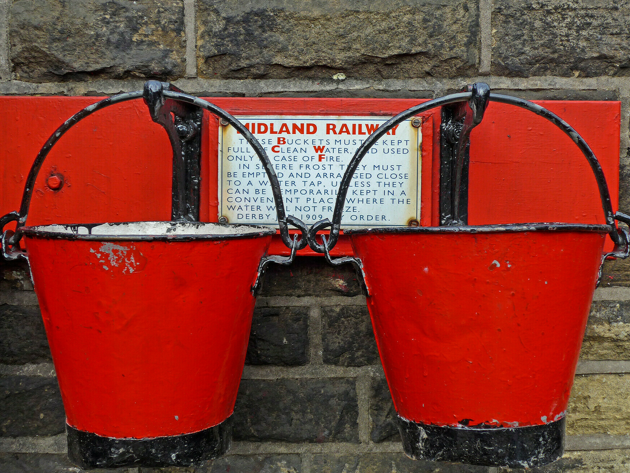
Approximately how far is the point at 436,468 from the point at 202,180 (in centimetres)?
70

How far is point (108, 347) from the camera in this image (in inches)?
24.5

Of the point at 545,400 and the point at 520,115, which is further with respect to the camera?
the point at 520,115

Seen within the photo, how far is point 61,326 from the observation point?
647 mm

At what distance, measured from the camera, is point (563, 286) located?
61cm

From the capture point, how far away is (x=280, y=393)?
0.93 metres

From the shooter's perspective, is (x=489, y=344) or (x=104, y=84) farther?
(x=104, y=84)

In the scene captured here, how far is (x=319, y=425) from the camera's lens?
3.05ft

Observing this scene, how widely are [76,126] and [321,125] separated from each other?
0.46 metres

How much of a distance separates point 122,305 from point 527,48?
86 centimetres

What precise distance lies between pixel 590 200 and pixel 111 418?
2.85ft

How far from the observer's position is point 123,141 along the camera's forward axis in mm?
905

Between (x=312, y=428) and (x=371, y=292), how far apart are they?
0.39 metres

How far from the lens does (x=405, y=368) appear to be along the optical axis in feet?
2.19

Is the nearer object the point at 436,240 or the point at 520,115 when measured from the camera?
the point at 436,240

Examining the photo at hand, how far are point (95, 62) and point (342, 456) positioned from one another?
90 cm

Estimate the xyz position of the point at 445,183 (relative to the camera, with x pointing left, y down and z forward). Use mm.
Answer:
(-239, -98, 888)

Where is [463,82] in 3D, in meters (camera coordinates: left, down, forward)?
(-0.29, -0.30, 0.94)

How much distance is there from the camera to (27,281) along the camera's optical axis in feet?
3.06

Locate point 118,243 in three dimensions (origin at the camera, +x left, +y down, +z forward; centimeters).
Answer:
(24, 1, 59)

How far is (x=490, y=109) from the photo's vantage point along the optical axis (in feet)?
2.96
